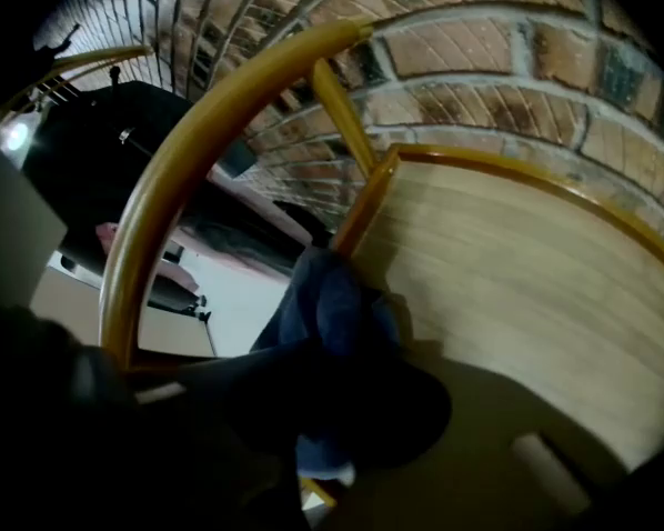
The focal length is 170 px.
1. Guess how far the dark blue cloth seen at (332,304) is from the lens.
roughly 10 cm
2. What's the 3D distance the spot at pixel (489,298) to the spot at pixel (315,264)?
roughly 12 cm
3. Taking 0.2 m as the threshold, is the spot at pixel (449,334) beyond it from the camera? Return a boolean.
false
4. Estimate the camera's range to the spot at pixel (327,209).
roughly 63 cm
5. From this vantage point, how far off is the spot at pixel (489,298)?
roughly 8 cm
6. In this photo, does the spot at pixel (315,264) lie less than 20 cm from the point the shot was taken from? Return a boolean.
true
